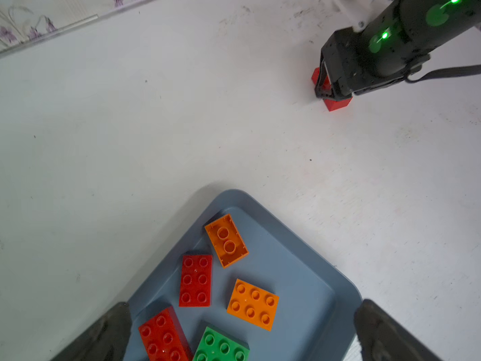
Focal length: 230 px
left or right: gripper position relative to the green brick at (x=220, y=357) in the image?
right
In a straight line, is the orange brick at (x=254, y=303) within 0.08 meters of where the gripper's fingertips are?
no
